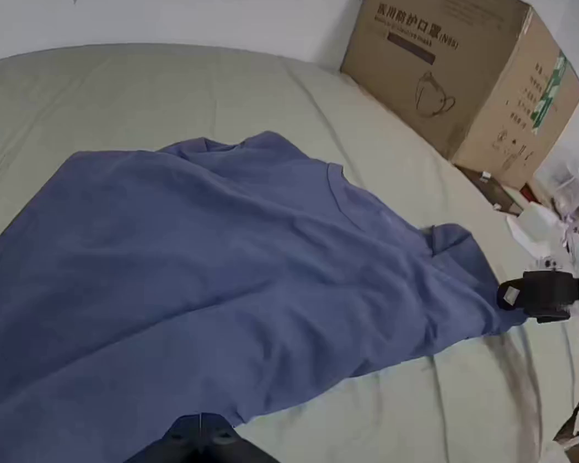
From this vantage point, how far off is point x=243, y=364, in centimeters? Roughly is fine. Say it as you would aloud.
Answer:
twenty centimetres
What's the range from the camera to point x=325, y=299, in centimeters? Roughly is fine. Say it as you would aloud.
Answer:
twenty-seven centimetres
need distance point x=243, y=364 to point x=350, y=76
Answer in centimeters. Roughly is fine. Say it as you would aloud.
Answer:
one hundred thirteen centimetres
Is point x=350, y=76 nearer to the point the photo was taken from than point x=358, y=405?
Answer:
no
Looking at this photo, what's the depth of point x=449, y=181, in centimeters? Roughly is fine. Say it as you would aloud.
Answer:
sixty-five centimetres
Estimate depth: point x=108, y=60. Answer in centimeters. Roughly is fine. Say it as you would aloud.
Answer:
sixty centimetres
